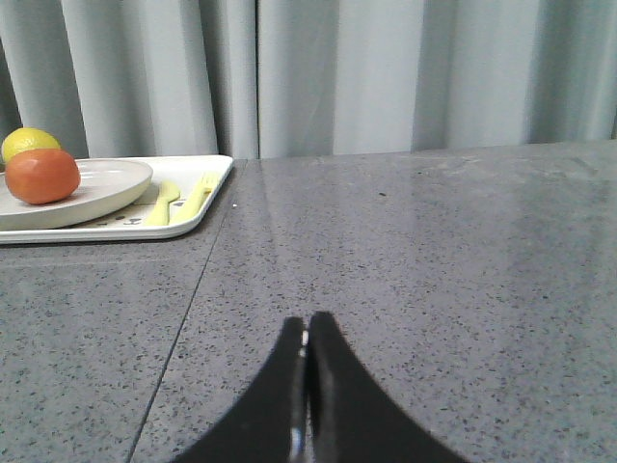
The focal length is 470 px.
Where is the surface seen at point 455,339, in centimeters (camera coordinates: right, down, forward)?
(8.8, 6.9, 27.9)

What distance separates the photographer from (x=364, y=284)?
343 millimetres

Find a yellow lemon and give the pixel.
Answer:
(26, 143)

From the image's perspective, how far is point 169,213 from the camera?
0.486m

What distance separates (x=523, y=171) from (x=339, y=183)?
8.95 inches

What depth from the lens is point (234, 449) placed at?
0.064m

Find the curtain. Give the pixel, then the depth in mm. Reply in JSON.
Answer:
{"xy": [385, 77], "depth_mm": 682}

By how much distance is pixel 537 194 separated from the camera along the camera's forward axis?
1.663 ft

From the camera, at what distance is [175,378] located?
25.7cm

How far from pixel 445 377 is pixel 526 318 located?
8.1 cm

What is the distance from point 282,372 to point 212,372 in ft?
0.620

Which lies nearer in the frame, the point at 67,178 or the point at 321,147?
the point at 67,178

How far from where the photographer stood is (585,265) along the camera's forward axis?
35.6 centimetres

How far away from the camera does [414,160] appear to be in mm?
659

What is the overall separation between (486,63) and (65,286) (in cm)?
61.4

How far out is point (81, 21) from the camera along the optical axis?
25.06 inches

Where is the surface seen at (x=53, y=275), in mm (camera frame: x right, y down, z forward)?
(-198, 43, 376)

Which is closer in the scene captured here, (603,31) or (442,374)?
(442,374)

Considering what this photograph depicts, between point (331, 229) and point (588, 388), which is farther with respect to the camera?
point (331, 229)
